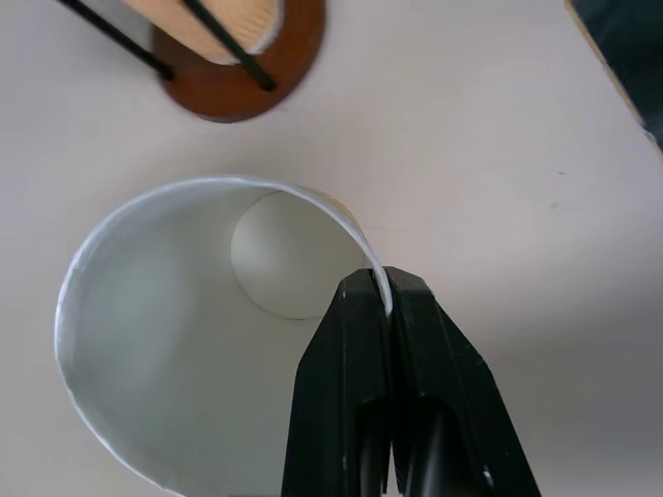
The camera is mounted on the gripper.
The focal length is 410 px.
From where the picture was taken, the point at column 493, row 278 is about 0.191 meters away.
Along the camera's viewing axis, the point at column 402, row 347 is 0.066 meters out.
Between the point at column 421, row 317 and the point at column 371, row 128, the distance is 0.157 meters.
The depth of the point at column 193, row 293 exceeds that of the point at column 415, row 282 by 0.053 meters.
Looking through the camera, the point at column 392, row 182 is about 0.204 meters away.
